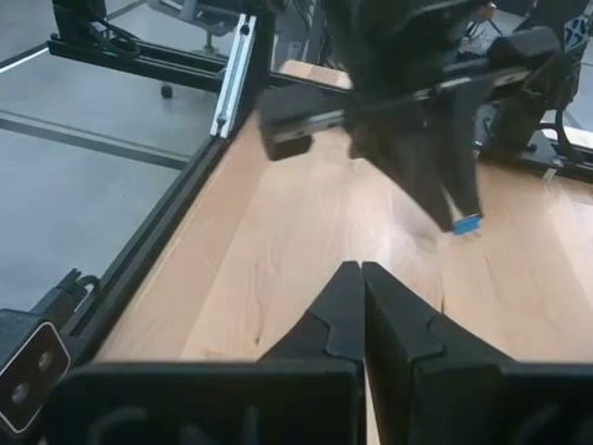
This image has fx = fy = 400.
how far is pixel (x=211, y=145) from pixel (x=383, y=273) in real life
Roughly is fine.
Best guess: 38 centimetres.
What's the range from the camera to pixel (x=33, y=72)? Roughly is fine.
That's 226 centimetres.
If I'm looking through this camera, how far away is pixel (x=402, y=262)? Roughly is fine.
Roughly 36 centimetres from the viewpoint.
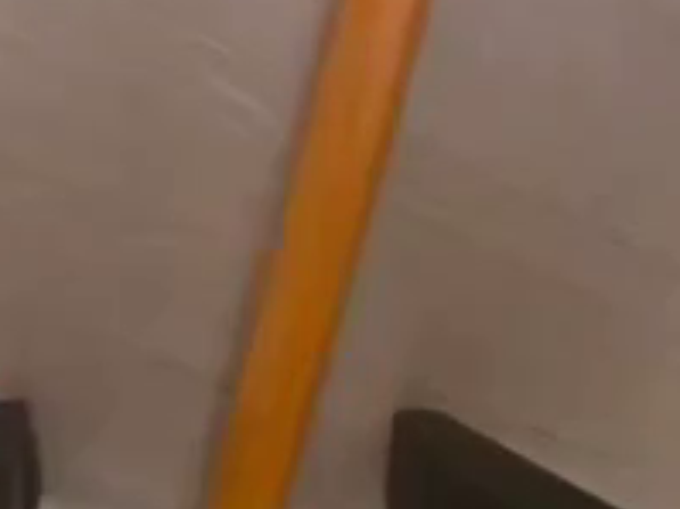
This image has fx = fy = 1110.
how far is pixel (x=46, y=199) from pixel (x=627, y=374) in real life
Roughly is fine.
Best guess: 6 centimetres.
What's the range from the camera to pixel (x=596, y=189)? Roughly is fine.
That's 11 centimetres.
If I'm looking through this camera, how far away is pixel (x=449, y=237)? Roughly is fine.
Roughly 10 centimetres from the viewpoint.
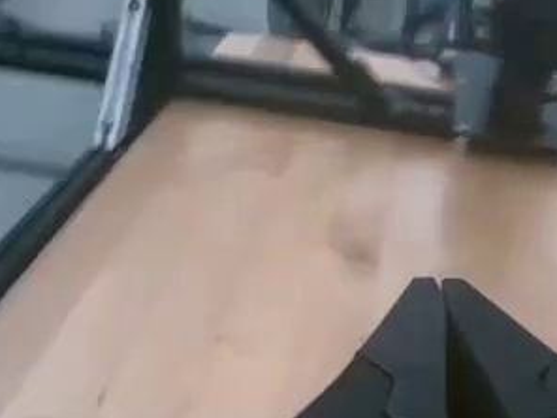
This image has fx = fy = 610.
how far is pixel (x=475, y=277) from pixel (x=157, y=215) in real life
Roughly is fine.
Best guess: 25 centimetres.
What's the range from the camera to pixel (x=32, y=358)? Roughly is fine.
That's 38 centimetres.
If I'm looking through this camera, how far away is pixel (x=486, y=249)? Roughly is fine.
Roughly 47 centimetres from the viewpoint.
